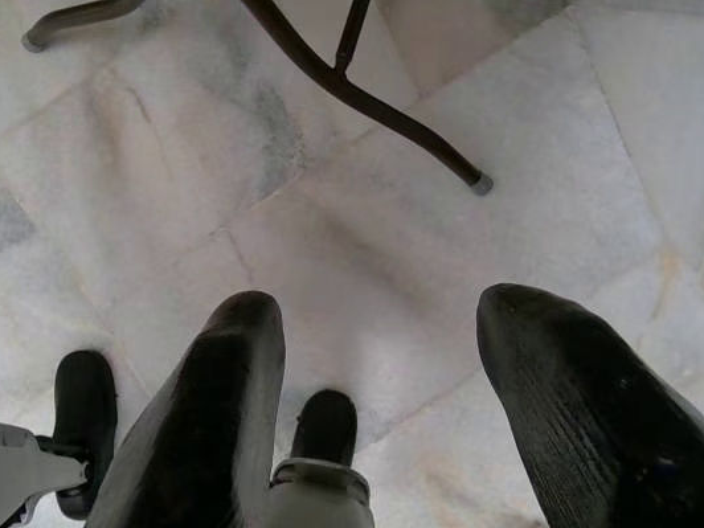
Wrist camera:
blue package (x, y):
Can't see any blue package.
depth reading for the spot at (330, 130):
0.687m.
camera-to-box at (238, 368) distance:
Not in view.
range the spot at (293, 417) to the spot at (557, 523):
0.596m.
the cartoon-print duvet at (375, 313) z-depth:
Not in the image.
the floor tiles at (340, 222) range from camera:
0.673m.
